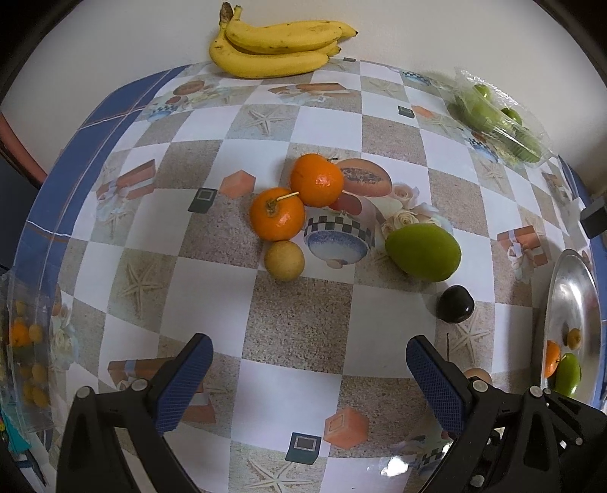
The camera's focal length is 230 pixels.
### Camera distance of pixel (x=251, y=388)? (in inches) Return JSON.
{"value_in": 5.3}

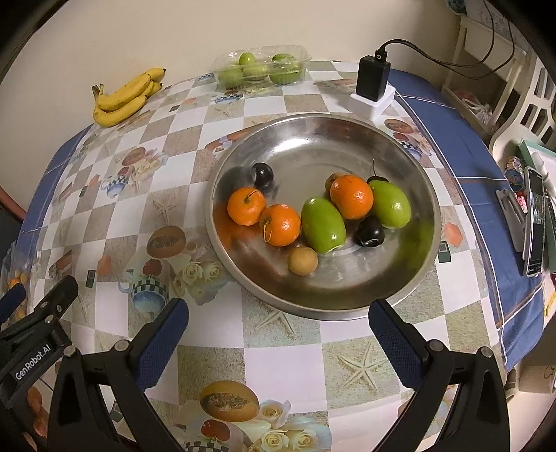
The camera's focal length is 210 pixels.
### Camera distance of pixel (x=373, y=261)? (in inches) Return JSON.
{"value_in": 7.4}

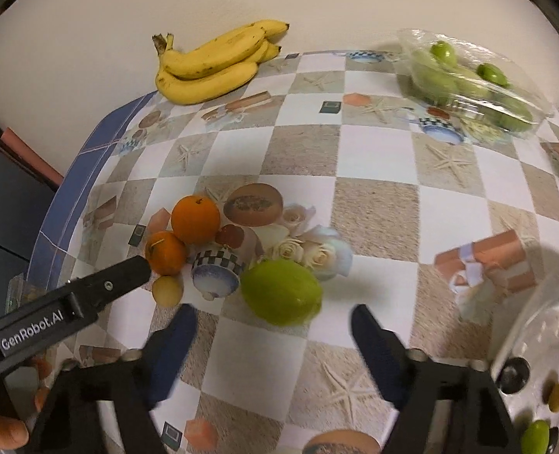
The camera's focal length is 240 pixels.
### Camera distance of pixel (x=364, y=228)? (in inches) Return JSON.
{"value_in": 6.3}

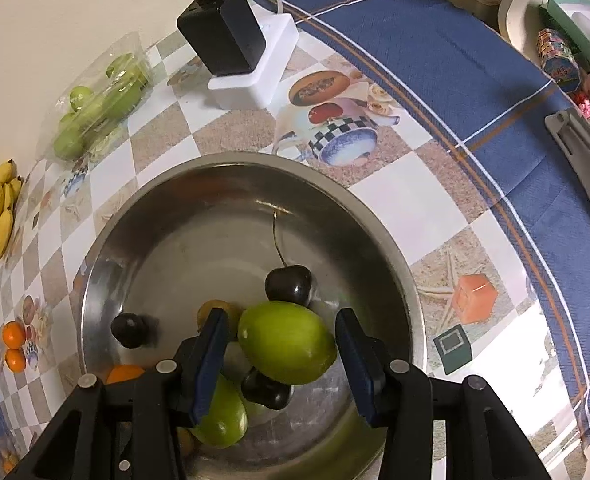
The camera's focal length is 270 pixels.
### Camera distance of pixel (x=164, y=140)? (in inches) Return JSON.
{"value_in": 8.8}

